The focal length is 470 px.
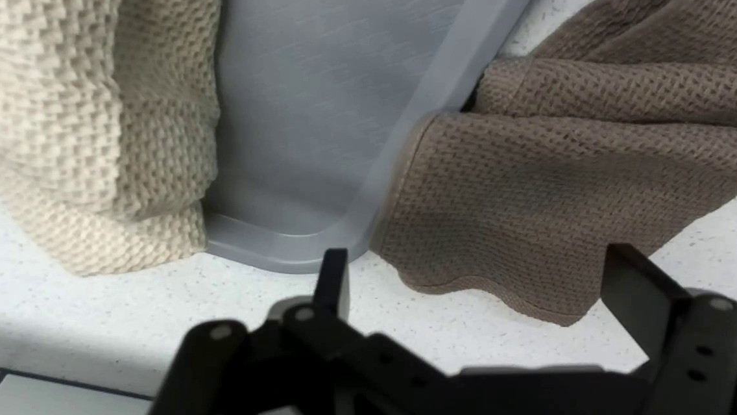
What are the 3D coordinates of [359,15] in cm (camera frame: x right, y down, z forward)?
(-0.4, -8.6, 21.3)

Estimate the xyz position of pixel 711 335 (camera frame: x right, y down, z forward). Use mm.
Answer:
(69, 26, 93)

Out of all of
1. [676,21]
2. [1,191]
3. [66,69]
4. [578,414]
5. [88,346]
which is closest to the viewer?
[578,414]

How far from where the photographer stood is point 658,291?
0.121m

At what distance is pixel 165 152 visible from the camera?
18.8 cm

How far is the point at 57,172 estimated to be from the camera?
165mm

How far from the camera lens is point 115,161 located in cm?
16.9

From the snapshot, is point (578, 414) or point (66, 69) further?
point (66, 69)

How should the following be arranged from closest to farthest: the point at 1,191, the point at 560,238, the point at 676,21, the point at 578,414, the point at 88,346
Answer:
the point at 578,414, the point at 676,21, the point at 1,191, the point at 560,238, the point at 88,346

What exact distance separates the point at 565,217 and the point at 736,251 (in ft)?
0.494

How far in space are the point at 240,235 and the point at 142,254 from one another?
7.0 centimetres

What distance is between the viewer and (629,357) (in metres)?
0.383

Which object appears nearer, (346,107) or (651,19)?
(651,19)

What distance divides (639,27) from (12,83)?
23.1 cm

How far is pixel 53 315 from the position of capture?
365mm

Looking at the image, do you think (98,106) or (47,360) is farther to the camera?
(47,360)

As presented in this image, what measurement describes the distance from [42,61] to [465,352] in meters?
0.335

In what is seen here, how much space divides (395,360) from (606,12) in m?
0.192

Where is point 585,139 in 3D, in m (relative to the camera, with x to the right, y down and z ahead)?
(0.093, -0.029, 0.199)

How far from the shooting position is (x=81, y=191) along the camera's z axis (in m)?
0.167

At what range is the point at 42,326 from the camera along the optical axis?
1.225 ft

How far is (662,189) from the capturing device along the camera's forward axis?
0.779 ft

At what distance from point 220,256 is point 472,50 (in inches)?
7.63
